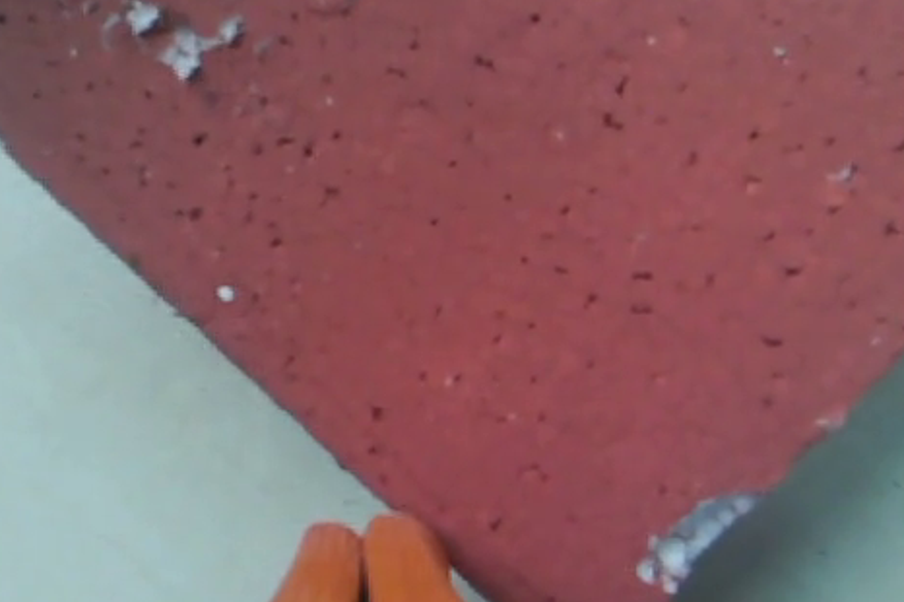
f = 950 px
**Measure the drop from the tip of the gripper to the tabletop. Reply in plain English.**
The drop is 5.6 cm.

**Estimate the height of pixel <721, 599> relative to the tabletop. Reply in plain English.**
Its height is 0.0 cm.

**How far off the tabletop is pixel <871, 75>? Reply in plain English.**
Its height is 5.1 cm.

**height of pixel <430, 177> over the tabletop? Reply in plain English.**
Its height is 5.3 cm.

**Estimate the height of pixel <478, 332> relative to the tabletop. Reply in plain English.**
It's 5.3 cm up.

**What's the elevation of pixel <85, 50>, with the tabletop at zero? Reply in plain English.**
Its height is 5.6 cm.

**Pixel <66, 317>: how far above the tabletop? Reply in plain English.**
Its height is 0.0 cm.

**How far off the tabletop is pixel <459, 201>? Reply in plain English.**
It's 5.3 cm up.

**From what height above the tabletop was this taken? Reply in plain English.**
The camera is at 17.6 cm.

